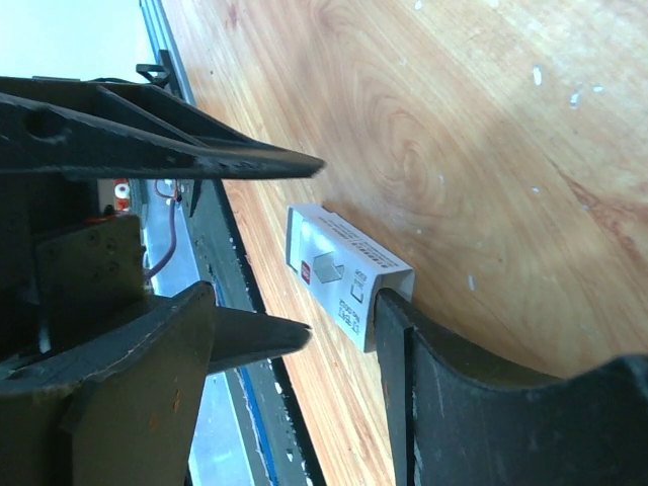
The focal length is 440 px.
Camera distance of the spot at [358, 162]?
16.6 cm.
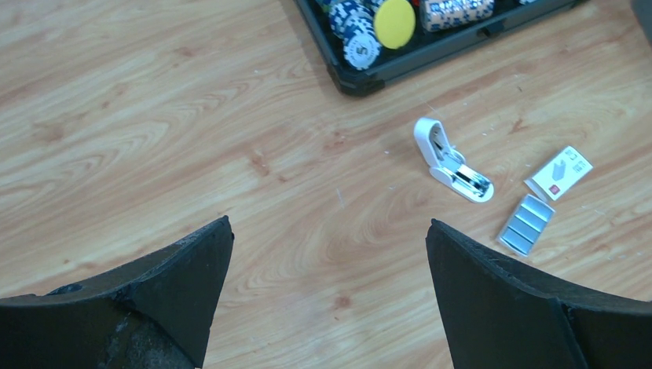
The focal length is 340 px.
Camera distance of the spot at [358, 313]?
32.6 cm.
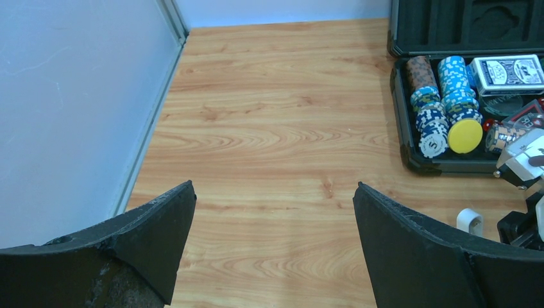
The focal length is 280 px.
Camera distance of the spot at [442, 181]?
40.5 cm.
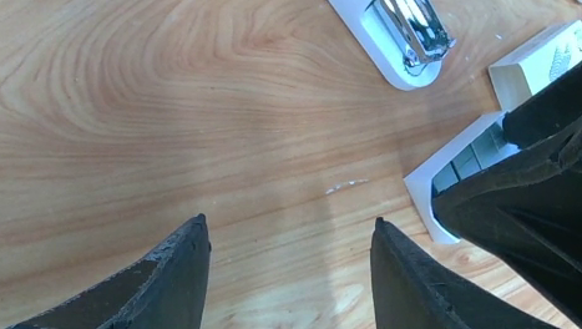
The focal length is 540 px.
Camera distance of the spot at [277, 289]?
17.1 cm.
